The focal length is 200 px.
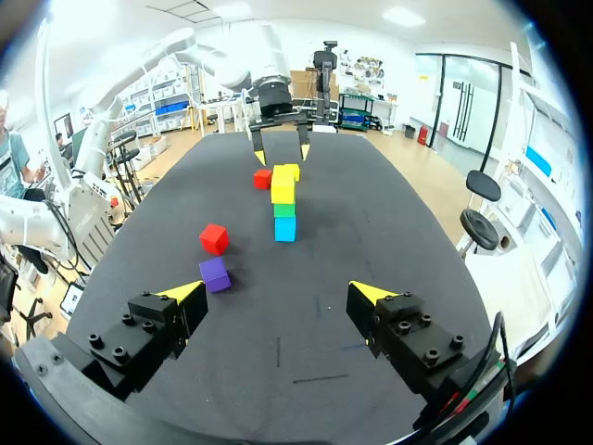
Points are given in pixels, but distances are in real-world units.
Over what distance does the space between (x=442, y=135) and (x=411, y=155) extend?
1452mm

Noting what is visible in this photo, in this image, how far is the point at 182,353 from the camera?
156mm

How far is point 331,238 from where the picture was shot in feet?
0.98

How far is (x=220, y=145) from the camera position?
634mm

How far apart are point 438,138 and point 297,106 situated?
127.34 inches

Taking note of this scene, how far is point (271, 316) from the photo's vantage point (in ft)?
0.67

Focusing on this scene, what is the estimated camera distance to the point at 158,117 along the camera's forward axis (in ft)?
11.54

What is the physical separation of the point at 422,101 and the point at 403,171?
2881 millimetres

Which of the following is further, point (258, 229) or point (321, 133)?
point (321, 133)

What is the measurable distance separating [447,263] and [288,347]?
11.56 inches

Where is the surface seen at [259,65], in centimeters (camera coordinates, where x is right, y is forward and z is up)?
(-5.5, 34.4, 33.9)

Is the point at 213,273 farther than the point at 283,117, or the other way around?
the point at 283,117

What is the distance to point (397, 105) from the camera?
3.53 m

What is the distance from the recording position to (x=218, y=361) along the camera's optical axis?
15.7 centimetres

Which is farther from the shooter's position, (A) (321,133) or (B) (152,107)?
(B) (152,107)

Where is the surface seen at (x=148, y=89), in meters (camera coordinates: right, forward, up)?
(-3.174, 3.036, 2.961)

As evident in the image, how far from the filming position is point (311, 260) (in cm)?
26.9

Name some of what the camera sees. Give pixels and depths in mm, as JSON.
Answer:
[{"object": "red cube", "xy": [214, 237], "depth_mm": 259}]
